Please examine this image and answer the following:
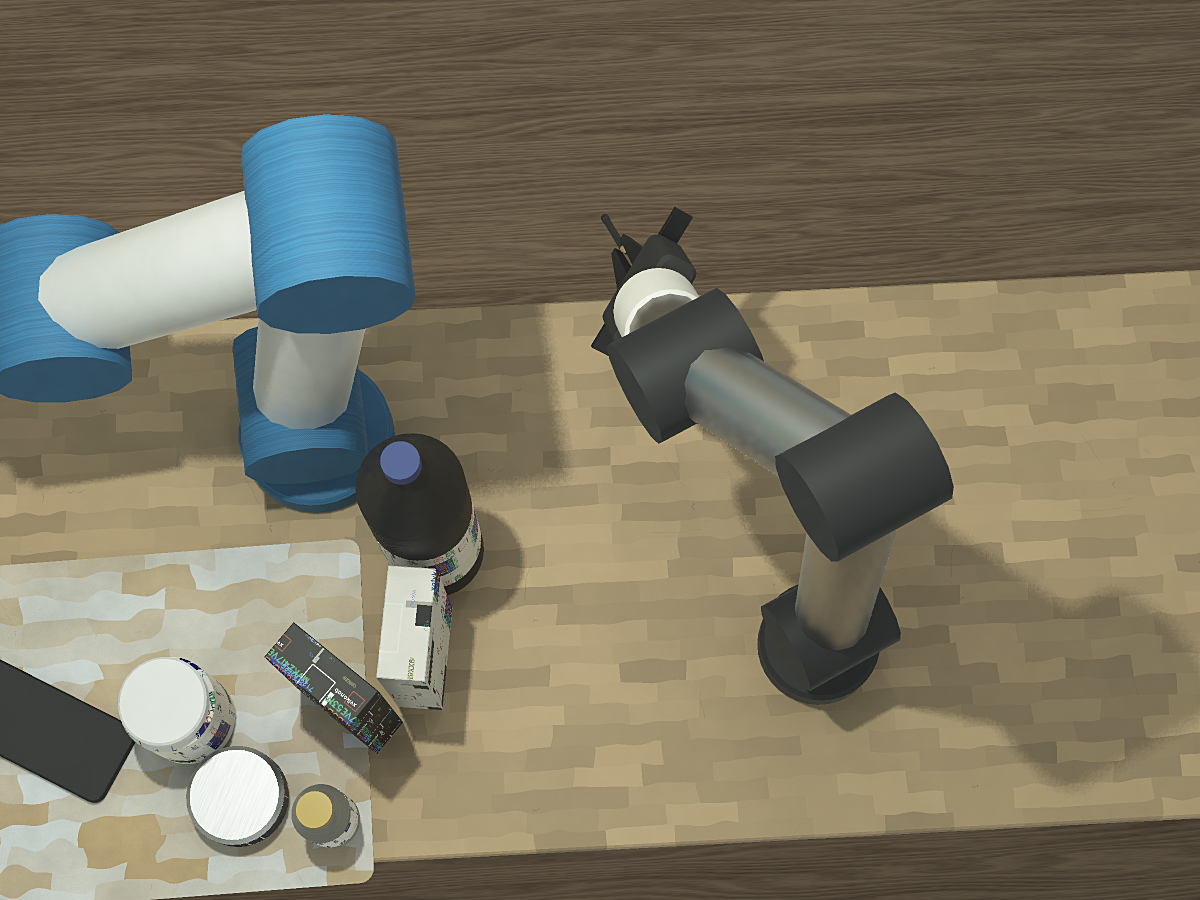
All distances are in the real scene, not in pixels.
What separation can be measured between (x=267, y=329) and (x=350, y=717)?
31.8cm

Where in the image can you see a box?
(414, 638)

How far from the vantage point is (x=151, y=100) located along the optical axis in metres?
2.760

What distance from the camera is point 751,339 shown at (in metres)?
1.345

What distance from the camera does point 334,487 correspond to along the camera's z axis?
5.663 feet

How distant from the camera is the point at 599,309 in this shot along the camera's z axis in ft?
5.931

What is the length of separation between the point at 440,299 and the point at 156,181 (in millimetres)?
448

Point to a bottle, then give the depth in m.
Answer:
(325, 816), 1.572 m

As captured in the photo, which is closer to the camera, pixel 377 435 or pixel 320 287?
pixel 320 287

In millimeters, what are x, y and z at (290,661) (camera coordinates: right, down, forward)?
(-248, 169, 1527)

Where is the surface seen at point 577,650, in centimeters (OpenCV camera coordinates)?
(-2.0, 18.1, 172.1)

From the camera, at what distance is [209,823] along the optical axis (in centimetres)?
164.5

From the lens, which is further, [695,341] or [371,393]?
[371,393]

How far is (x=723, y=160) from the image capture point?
8.958ft

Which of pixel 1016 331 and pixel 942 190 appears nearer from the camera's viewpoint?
pixel 1016 331

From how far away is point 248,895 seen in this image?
96.78 inches

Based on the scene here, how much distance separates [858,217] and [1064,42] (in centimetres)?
41.3

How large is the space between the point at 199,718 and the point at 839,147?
148.5 cm

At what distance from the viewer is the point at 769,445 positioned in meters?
1.287
